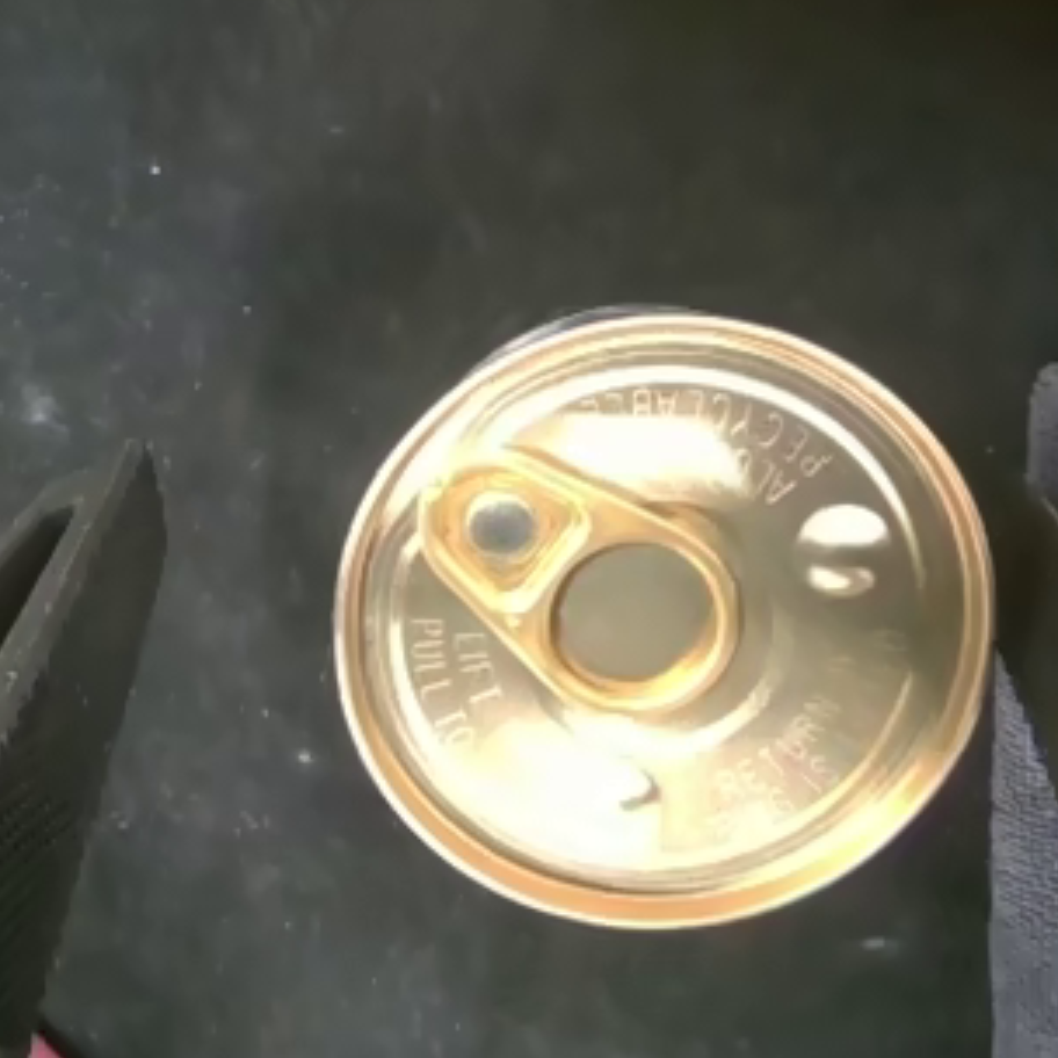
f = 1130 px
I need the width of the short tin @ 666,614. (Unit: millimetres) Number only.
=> 65
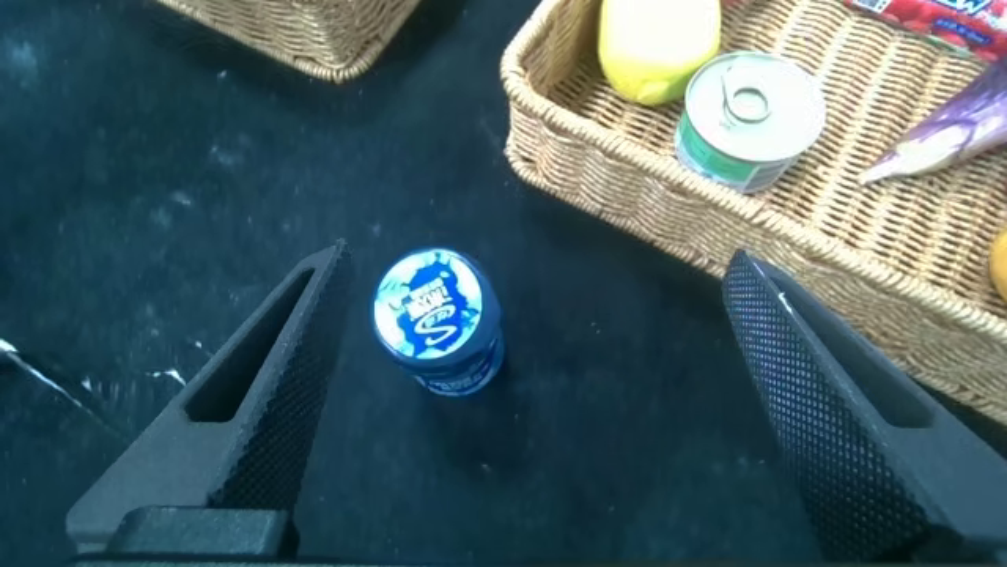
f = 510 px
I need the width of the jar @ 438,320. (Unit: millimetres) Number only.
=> 44
